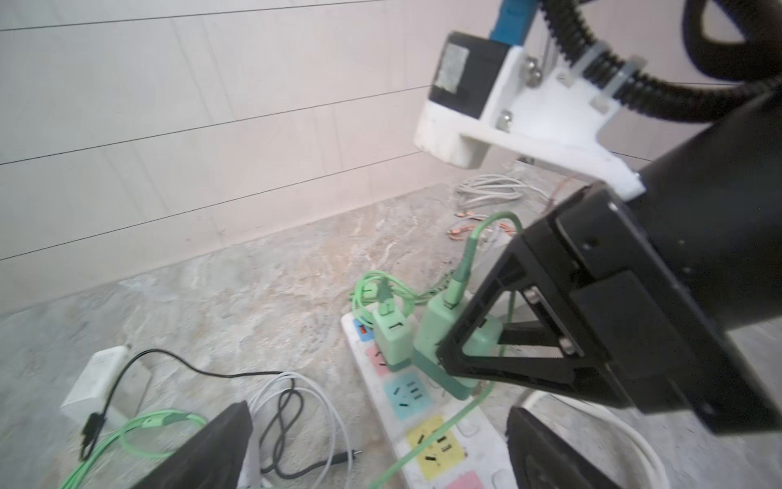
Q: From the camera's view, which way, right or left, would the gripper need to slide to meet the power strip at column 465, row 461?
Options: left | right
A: right
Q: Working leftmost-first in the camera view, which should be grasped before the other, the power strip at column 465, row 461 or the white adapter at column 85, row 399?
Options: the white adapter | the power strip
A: the white adapter
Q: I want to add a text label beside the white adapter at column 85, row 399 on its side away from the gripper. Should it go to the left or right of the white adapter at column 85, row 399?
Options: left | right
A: left
